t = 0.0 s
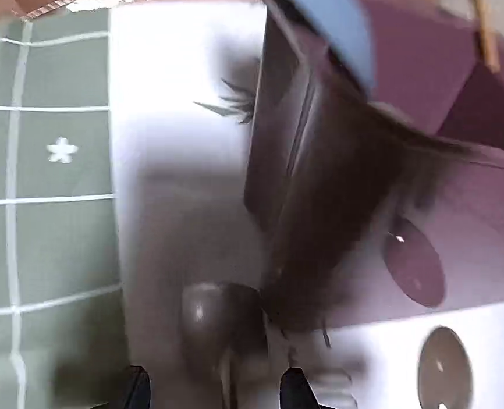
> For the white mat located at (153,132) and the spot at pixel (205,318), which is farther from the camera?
the white mat located at (153,132)
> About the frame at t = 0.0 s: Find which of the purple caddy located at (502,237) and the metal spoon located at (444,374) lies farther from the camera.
the metal spoon
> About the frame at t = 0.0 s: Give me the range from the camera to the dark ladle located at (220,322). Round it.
about 13 cm
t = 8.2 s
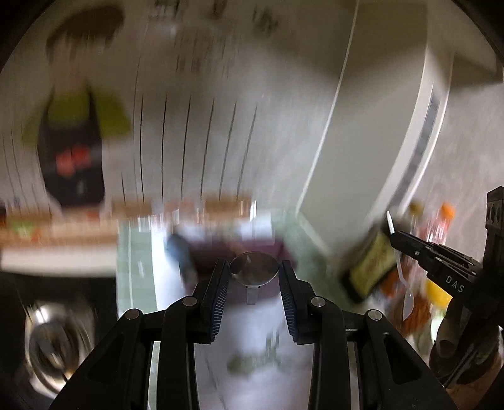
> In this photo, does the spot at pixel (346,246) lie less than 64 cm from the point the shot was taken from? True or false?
true
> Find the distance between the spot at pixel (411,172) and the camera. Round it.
about 31 cm
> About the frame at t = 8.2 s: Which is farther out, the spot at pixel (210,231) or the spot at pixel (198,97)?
the spot at pixel (210,231)
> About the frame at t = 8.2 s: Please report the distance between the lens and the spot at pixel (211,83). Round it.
about 26 cm
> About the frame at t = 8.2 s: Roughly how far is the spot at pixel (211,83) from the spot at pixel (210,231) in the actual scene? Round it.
about 30 cm
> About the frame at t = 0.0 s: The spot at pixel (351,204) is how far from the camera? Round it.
about 7 cm
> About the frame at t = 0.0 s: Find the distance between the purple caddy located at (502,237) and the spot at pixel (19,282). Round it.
about 18 cm
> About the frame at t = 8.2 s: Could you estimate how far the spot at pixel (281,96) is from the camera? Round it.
about 32 cm
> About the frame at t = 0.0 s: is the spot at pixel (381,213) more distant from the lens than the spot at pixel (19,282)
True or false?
false
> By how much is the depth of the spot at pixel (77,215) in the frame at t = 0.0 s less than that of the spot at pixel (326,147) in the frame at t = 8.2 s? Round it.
27 cm
